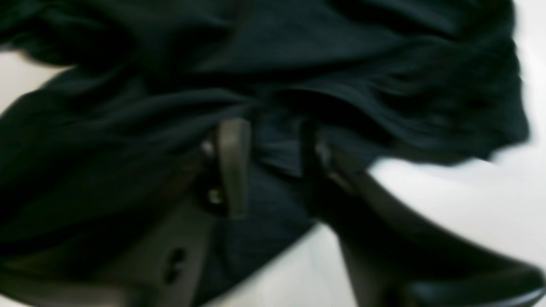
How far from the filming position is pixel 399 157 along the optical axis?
15.8 cm

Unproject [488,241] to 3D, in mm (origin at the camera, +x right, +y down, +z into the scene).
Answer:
(152, 62, 163)

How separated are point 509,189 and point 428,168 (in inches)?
2.47

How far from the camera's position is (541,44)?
17.3cm

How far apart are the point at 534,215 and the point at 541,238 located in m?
0.017

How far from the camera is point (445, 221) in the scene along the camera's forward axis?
0.163 m

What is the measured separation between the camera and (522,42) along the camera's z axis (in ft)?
0.569

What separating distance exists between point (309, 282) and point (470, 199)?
12.8 cm

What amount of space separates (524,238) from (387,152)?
0.394ft

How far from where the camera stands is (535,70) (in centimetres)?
17.2

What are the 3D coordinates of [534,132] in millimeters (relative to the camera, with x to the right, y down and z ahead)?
(193, -16, 169)

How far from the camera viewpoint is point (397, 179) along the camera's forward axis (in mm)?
160

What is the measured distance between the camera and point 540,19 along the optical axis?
17.5 centimetres

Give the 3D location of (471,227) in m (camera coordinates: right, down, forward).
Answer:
(0.139, 0.052, 0.163)

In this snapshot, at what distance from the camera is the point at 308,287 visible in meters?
0.156

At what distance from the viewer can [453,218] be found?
0.163 meters

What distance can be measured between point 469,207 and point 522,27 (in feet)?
0.474
